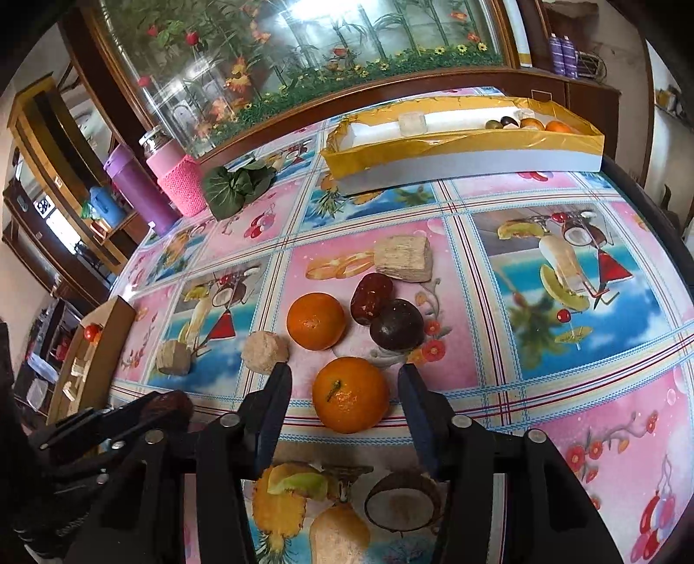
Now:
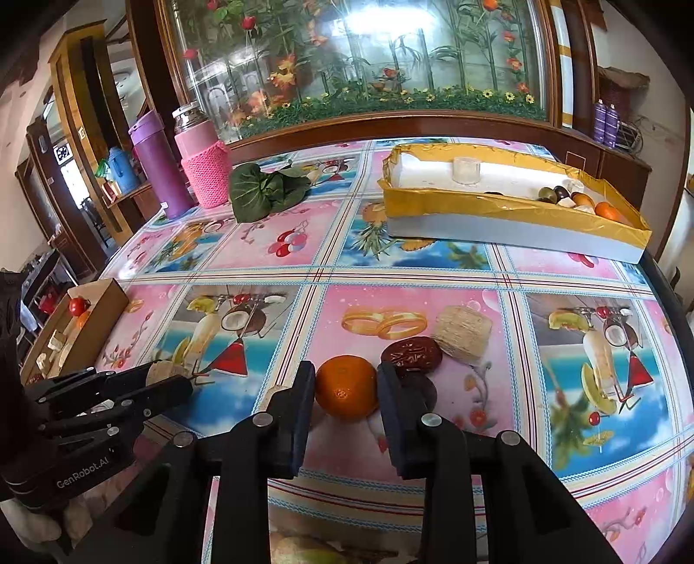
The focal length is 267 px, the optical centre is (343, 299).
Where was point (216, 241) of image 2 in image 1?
[201, 240]
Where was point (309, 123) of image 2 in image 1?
[274, 118]
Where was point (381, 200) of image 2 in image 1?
hidden
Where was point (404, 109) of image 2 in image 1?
[361, 83]
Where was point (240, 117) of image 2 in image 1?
[207, 128]
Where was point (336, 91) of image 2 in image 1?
[293, 81]
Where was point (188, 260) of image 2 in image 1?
[181, 263]
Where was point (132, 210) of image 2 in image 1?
[124, 240]
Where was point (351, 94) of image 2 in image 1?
[307, 81]
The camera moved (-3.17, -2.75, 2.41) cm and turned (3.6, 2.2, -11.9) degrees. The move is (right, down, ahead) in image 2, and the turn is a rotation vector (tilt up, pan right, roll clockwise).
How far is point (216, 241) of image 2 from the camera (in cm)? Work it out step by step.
Same point in image 1: (201, 240)
Lens distortion: too large to triangulate
Depth by eye: about 30.0 cm
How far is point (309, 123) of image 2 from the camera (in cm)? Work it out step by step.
Same point in image 1: (274, 118)
Lens distortion: too large to triangulate
Depth by eye: about 101.6 cm
